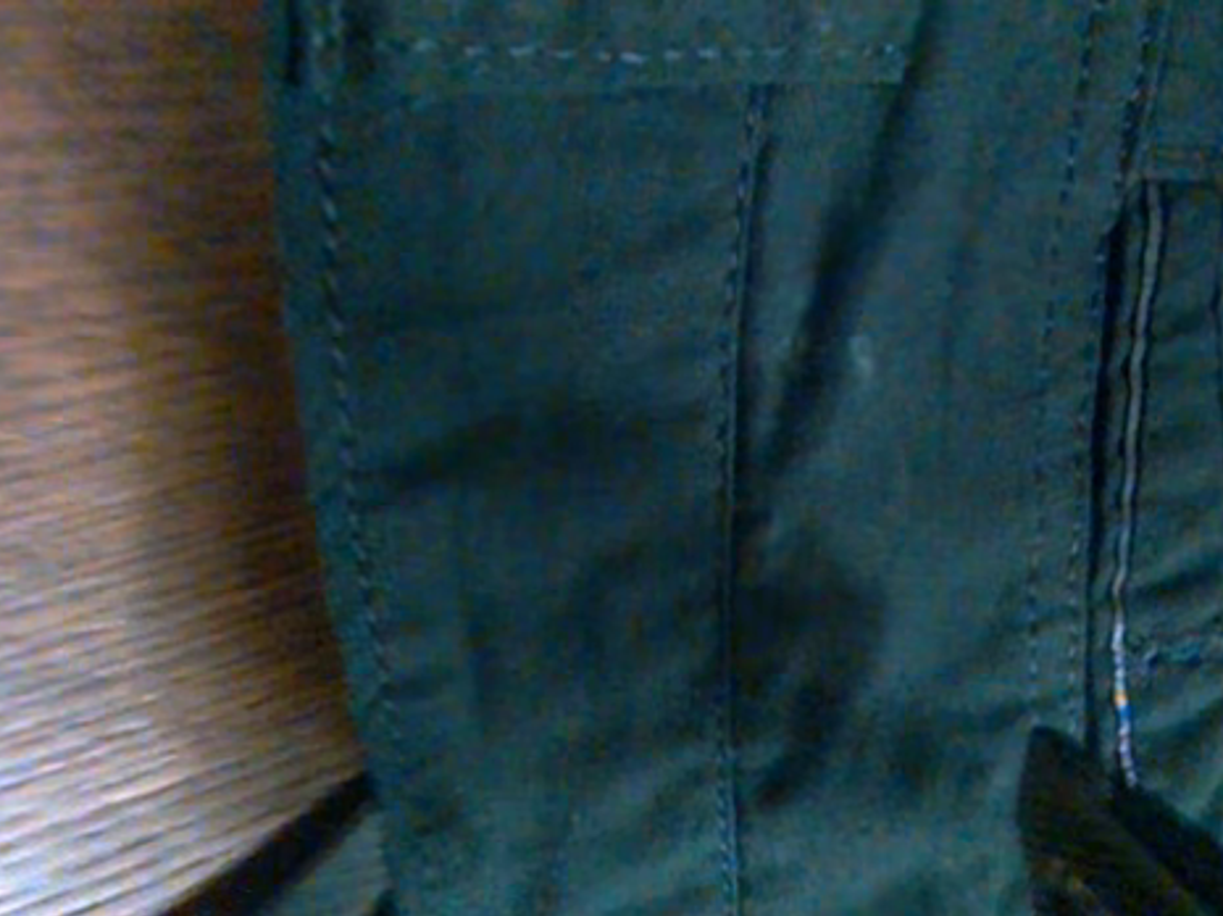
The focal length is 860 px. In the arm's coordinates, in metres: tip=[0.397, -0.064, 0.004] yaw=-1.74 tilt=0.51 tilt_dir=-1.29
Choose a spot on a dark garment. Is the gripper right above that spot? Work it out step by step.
Dark garment: at (937, 359)
Spot straight below the gripper: (689, 729)
Offset right in the image ~ 0.037 m
Offset up in the image ~ 0.044 m
Image right, in the arm's axes = (cos(yaw), sin(yaw)) = (cos(-1.74), sin(-1.74)) = (-0.168, -0.986)
Image up, in the arm's axes = (-sin(yaw), cos(yaw)) = (0.986, -0.168)
Move = offset right * image right + offset up * image up = 0.037 * (-0.168, -0.986) + 0.044 * (0.986, -0.168) = (0.037, -0.044) m
Target = tip + move = (0.397, -0.064) + (0.037, -0.044) = (0.434, -0.108) m
Distance to move = sqrt(0.037**2 + (-0.044)**2) = 0.057 m
Lined up (within 0.02 m)? 0.057 >= 0.02, so no
